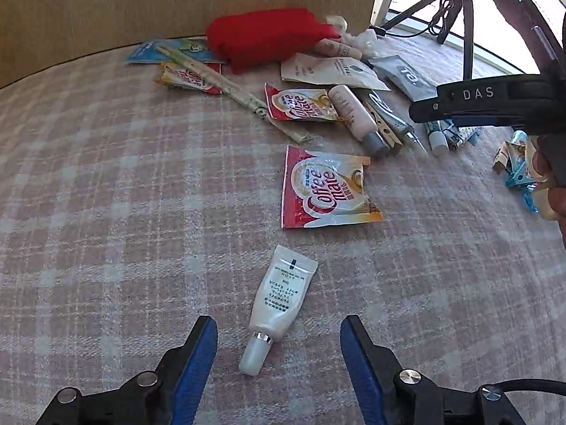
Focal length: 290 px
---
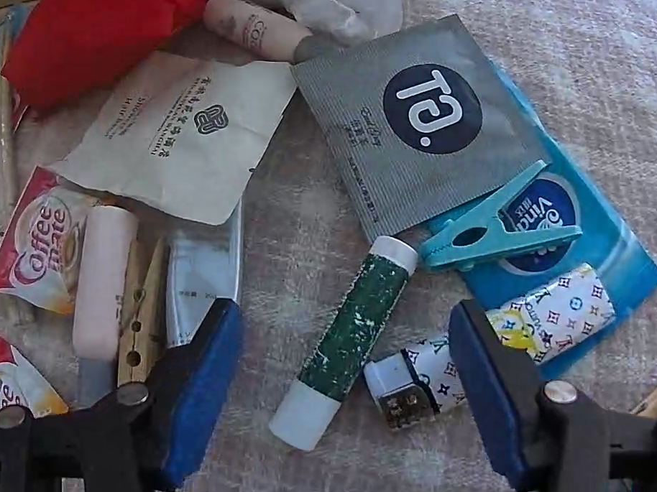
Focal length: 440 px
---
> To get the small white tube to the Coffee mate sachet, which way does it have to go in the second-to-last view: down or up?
up
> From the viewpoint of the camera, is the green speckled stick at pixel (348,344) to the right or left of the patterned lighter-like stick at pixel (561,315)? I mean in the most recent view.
left
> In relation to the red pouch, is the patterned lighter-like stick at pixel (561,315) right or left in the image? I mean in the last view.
right
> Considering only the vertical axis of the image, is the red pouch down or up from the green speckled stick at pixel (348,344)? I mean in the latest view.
up
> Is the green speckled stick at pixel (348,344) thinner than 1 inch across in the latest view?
yep
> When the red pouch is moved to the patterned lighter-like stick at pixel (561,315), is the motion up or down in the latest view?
down
